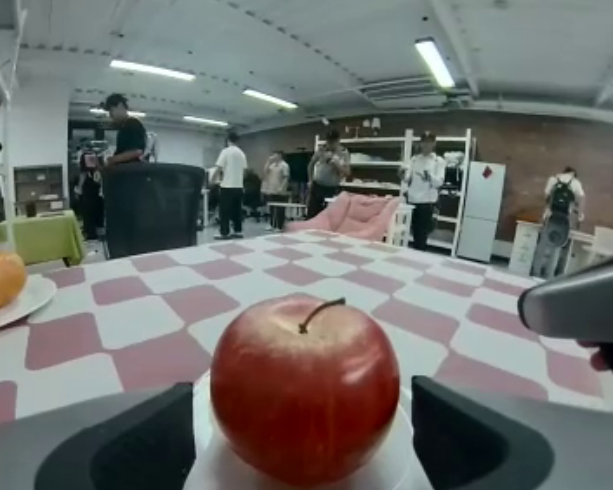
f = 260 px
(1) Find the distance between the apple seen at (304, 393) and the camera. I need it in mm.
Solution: The apple seen at (304, 393) sits about 71 millimetres away.
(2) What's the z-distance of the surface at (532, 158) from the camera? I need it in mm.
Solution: The surface at (532, 158) sits about 3473 millimetres away.
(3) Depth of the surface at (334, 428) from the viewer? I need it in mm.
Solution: About 67 millimetres.
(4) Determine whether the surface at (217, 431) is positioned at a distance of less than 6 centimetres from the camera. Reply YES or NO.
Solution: NO.
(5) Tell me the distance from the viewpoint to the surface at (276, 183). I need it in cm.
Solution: I'd say 450.3 centimetres.
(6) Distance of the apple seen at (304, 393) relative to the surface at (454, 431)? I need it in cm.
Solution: approx 4.3 centimetres
